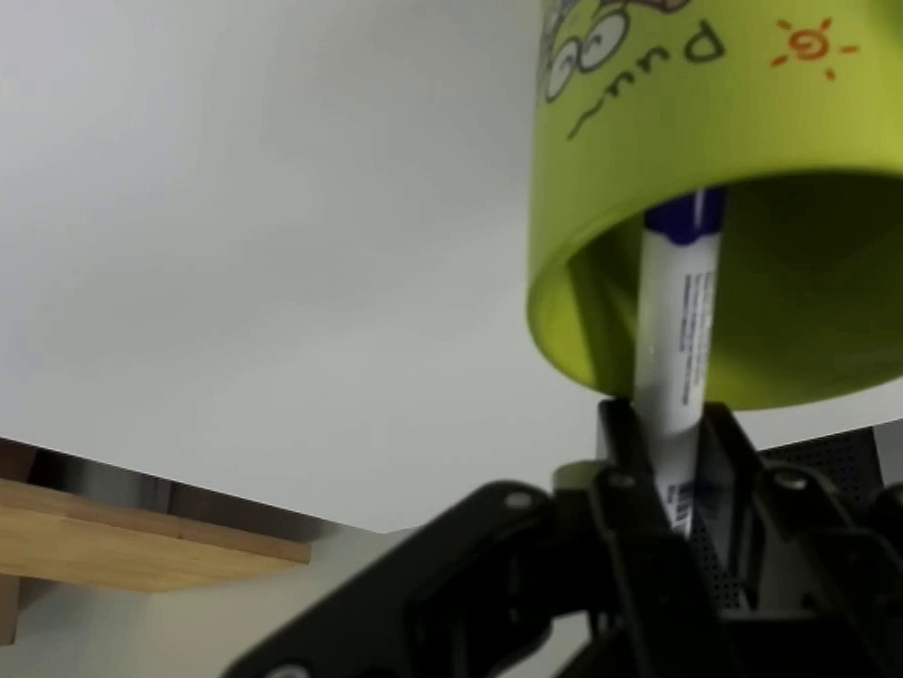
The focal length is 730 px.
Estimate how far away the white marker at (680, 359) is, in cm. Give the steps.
Real span ≈ 1.5 cm
Endpoints: (635, 356), (707, 362)
Span in pixels = √((707 − 635)² + (362 − 356)²) = 72 px
Depth = focal length × real span / span in pixels = 730 × 1.5 / 72 = 15.2 cm
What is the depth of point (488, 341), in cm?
34.8
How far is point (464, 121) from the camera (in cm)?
22.4
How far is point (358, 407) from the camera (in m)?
0.423
